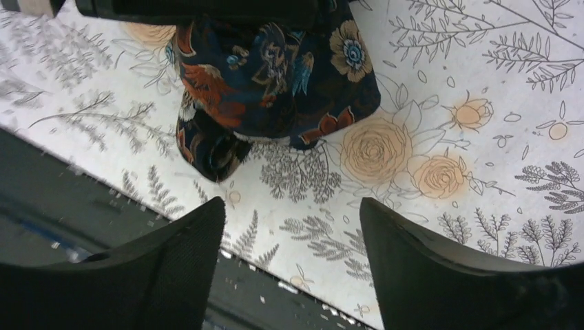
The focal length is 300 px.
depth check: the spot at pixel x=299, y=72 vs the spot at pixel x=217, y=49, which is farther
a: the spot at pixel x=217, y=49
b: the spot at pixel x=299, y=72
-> b
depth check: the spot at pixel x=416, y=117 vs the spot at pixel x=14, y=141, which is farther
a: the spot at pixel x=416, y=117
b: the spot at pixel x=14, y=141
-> b
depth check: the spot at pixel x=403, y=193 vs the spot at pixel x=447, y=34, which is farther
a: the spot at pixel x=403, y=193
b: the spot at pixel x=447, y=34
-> a
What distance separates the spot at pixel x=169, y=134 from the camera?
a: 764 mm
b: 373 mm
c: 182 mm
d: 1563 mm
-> c
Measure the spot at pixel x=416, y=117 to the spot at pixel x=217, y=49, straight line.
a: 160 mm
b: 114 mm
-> b
